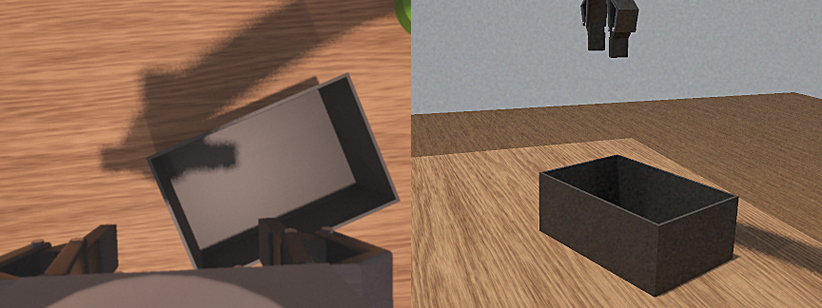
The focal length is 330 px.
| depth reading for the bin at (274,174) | 39.2 centimetres |
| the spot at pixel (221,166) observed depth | 39.1 centimetres |
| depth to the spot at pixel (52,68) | 38.6 centimetres |
